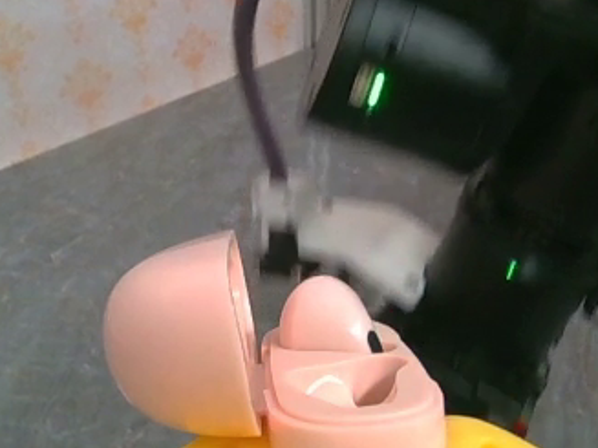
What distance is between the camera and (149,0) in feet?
2.47

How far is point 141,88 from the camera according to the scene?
2.575ft

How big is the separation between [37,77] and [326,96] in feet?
1.80

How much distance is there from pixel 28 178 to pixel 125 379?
61.0cm

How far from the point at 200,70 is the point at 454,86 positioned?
667 millimetres

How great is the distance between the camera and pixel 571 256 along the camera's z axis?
240 millimetres

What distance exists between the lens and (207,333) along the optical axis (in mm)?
74

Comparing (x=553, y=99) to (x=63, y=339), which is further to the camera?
(x=63, y=339)

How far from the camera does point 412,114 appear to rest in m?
0.21

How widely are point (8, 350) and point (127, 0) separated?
1.326ft

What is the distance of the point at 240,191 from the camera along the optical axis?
625mm

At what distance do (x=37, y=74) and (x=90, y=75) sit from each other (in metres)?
0.06

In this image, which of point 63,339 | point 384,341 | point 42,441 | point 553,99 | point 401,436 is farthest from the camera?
point 63,339

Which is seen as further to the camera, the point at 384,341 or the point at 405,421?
the point at 384,341

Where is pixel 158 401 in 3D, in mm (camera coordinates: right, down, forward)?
(-15, 19, 78)

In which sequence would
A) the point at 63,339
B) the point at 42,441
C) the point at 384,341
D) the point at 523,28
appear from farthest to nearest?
1. the point at 63,339
2. the point at 42,441
3. the point at 523,28
4. the point at 384,341

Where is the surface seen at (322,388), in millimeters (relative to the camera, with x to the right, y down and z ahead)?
(3, 19, 83)

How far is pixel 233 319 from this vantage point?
7.4 cm

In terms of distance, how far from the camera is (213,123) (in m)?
0.74

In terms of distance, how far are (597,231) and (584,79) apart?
5.2cm

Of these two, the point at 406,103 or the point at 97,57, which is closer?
the point at 406,103

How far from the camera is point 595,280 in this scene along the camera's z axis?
0.25m

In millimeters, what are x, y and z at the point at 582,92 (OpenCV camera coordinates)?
(88, -41, 215)
